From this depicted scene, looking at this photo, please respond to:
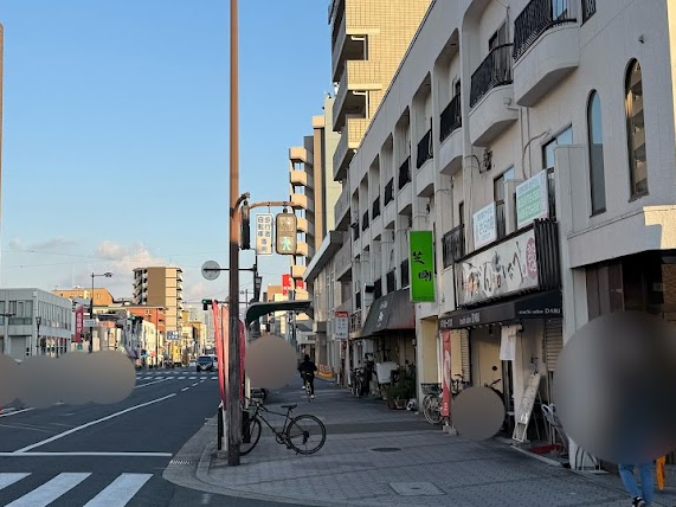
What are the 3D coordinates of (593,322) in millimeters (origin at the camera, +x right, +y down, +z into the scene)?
(3140, 851, 12264)

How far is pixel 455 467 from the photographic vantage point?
16.1 meters

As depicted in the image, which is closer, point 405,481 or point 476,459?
point 405,481

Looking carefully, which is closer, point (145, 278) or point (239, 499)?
point (239, 499)

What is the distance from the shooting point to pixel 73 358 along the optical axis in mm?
22760

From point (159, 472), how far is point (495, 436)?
27.2ft

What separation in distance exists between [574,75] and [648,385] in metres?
6.77

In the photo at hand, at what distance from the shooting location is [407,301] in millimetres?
31785

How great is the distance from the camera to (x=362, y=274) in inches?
1867

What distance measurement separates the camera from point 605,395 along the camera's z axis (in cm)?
1147

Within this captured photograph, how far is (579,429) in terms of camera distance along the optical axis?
39.5 ft

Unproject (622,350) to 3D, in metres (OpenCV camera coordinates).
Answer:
(3.32, 1.13, 11.70)

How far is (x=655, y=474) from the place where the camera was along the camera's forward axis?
39.0 ft

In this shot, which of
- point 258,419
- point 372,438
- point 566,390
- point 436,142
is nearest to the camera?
point 566,390

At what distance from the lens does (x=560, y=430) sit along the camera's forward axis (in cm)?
1719

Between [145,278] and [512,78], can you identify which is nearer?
[512,78]

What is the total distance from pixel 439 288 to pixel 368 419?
4.51 m

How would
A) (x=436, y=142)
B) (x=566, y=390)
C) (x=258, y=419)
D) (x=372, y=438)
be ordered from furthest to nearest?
(x=436, y=142), (x=372, y=438), (x=258, y=419), (x=566, y=390)

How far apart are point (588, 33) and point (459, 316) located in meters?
8.17

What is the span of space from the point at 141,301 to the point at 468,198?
53.4ft

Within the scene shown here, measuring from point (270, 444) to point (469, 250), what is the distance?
265 inches

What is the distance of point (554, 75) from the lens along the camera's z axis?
16396 millimetres

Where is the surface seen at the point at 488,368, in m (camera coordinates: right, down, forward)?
(3.73, 2.88, 24.67)
